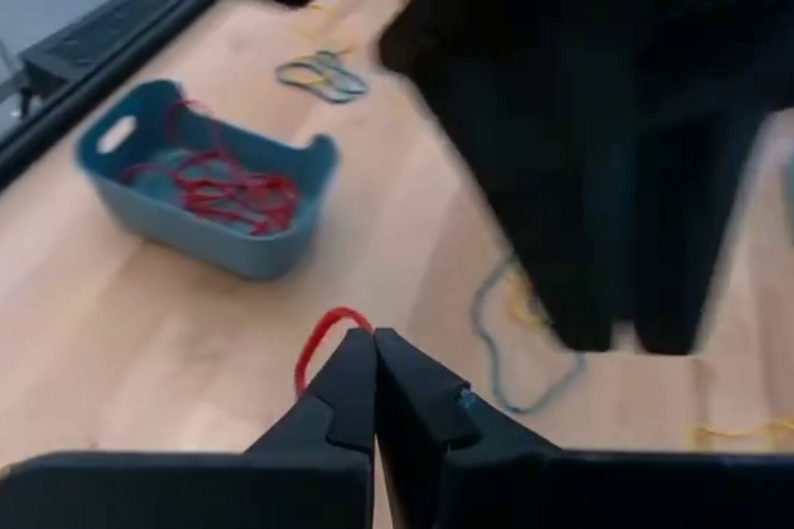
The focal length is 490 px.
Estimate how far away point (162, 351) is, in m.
0.293
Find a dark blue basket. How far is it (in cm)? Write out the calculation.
Location: (256, 257)
Opposite edges: (82, 135), (319, 218)
Apparent size = sqrt((319 - 82)^2 + (218 - 135)^2) = 251 px
Real size: about 15.9 cm
Depth = focal length * real size / apparent size = 490 * 15.9 / 251 = 31.0 cm
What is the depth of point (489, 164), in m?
0.107
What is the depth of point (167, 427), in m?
0.269
